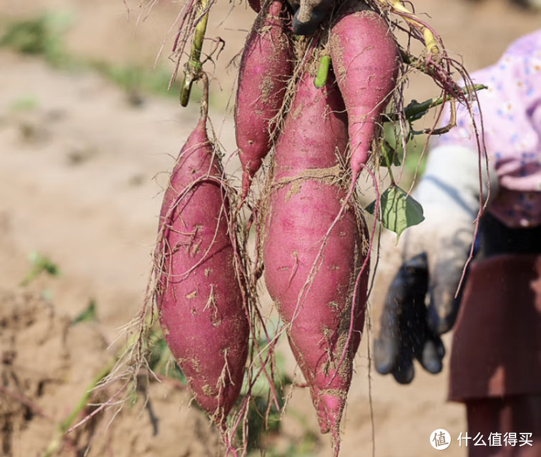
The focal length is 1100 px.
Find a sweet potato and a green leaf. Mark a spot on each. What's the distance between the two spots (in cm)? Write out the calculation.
Sweet potato: pixel (315, 249), depth ≈ 74.9 cm
Green leaf: pixel (398, 210), depth ≈ 76.0 cm
Offset across the image ≈ 6.3 cm
Depth offset = 76.0 − 74.9 = 1.1 cm
Straight-line distance = √(offset across the image² + depth offset²) = √(6.3² + 1.1²) = 6.4 cm
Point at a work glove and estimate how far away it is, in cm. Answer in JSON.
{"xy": [428, 265], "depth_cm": 99.0}
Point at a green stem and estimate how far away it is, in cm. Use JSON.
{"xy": [426, 105], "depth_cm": 76.0}
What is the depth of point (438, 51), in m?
0.72
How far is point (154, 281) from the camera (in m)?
0.80
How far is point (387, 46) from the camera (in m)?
0.73
